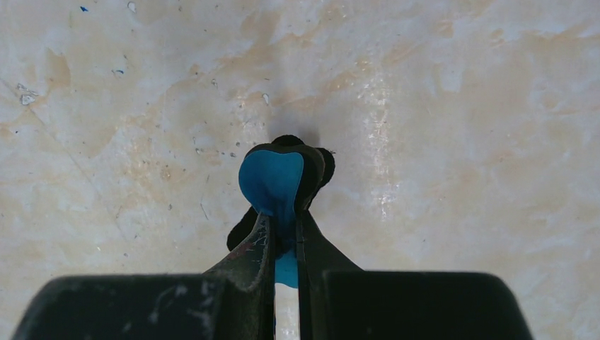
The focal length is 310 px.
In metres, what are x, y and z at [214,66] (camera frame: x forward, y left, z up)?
(0.173, 0.049, 0.060)

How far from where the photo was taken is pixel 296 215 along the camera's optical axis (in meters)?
0.130

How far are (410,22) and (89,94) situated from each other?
187 mm

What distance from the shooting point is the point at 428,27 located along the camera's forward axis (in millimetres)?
164

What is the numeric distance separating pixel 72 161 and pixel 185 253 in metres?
0.092

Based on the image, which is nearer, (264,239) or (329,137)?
(264,239)

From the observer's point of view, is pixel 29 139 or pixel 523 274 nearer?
pixel 29 139

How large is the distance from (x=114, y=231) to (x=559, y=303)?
31.8 centimetres

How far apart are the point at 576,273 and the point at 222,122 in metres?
0.260

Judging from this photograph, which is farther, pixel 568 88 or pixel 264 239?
pixel 568 88

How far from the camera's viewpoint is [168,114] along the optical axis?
7.17 inches

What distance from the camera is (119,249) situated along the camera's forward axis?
212 mm

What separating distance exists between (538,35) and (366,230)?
0.148 metres

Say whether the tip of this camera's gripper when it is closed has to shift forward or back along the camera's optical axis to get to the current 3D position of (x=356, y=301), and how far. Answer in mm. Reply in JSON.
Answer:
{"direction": "back", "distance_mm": 114}

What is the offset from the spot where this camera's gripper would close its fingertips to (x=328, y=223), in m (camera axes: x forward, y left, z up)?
(0.055, -0.023, -0.014)

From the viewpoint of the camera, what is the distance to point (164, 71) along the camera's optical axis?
17.4 centimetres

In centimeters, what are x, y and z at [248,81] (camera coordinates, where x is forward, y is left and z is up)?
(17.6, 3.0, 5.2)

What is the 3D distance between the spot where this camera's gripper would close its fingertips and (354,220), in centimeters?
6.7

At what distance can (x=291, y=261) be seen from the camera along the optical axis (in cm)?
12.3

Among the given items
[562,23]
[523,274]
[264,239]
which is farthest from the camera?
[523,274]

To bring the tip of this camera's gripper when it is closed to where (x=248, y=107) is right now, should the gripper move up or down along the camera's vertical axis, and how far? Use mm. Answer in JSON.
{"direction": "up", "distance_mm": 59}

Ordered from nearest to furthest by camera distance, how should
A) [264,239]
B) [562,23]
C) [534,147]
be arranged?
[264,239]
[562,23]
[534,147]

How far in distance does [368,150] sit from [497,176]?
3.25 inches

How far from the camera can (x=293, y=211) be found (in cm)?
13.2

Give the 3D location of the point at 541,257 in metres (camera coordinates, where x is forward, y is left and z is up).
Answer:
(0.206, -0.165, -0.058)

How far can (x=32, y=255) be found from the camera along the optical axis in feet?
0.696

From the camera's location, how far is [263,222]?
4.74 inches
